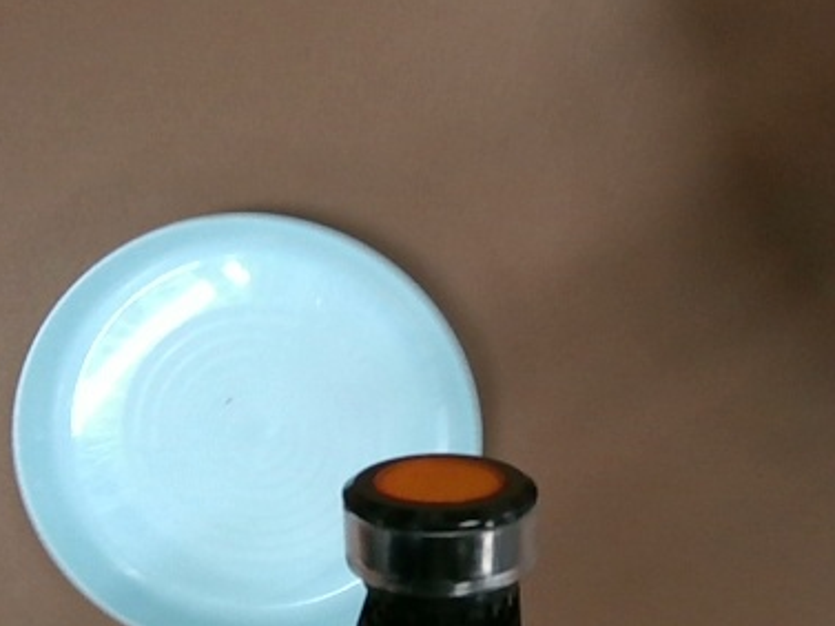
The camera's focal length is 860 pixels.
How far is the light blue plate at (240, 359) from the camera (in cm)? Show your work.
True size ≈ 18.6 cm
Opposite edges: (102, 606), (363, 245)
Size in the image = √((363 - 102)² + (606 - 245)²) = 445 px
Distance from the camera = focal length · true size / size in the image = 860 · 18.6 / 445 = 35.9 cm
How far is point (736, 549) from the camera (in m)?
0.407
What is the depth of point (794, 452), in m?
0.402
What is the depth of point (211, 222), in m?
0.337
